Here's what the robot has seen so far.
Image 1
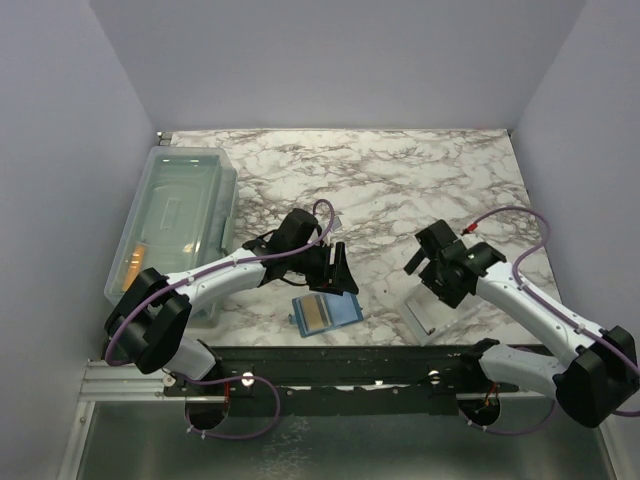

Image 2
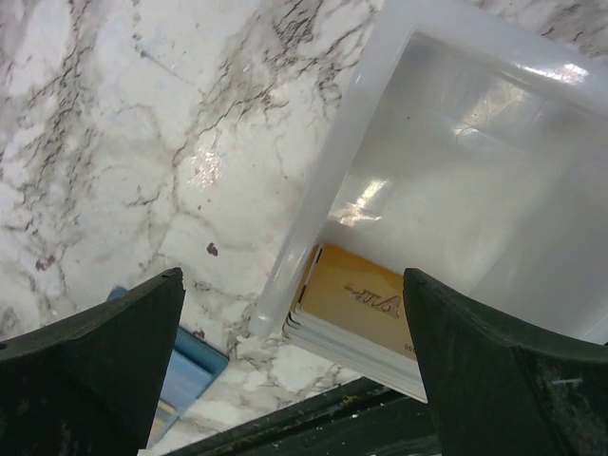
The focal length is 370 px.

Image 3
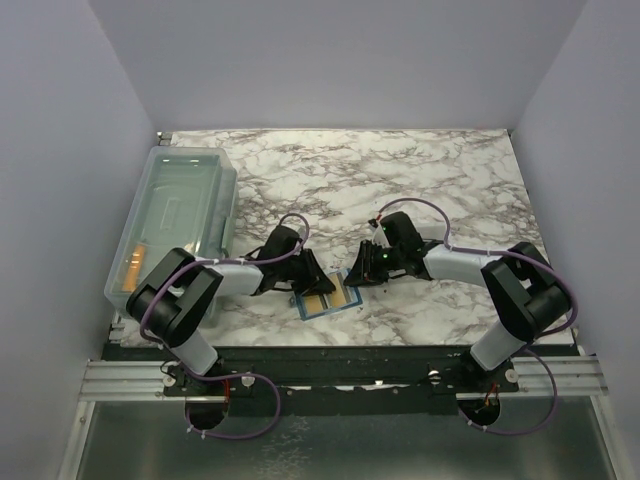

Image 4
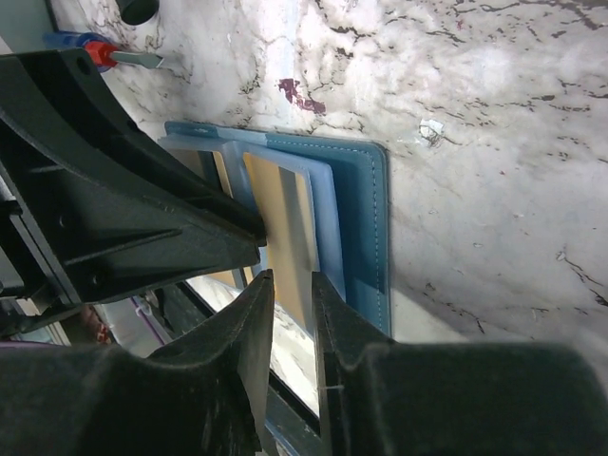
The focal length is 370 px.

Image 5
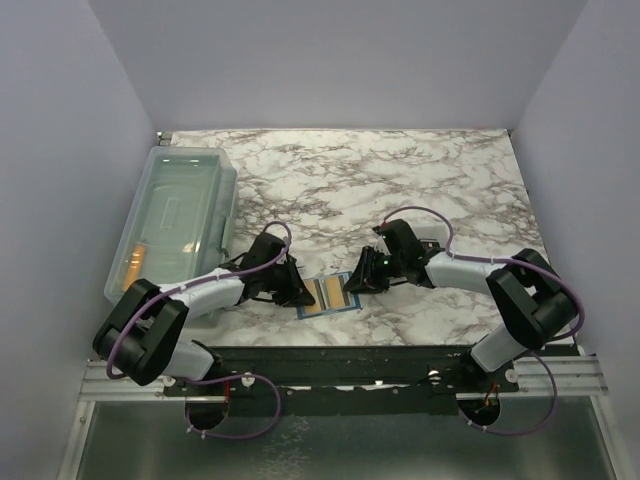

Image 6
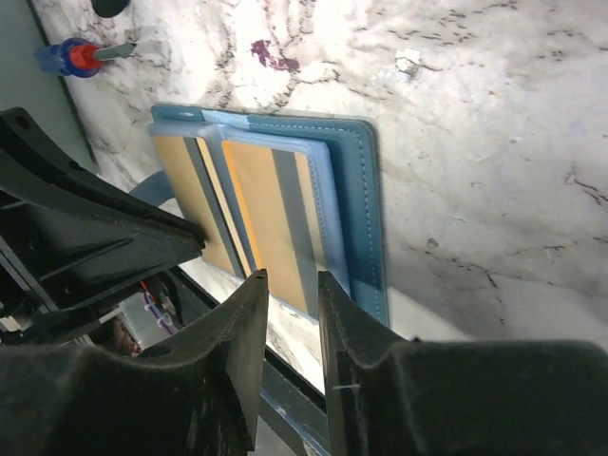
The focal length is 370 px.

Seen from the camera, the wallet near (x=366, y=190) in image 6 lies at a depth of 0.13 m.
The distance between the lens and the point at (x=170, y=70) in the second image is 0.20 m.
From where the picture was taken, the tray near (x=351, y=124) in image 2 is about 0.12 m away.
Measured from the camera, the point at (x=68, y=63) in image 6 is 0.23 m away.
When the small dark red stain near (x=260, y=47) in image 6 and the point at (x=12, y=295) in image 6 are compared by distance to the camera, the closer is the small dark red stain near (x=260, y=47) in image 6.
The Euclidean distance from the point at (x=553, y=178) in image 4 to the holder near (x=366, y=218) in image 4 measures 0.06 m.
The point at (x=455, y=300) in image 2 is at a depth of 0.11 m.
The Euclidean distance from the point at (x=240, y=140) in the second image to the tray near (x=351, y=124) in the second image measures 0.11 m.
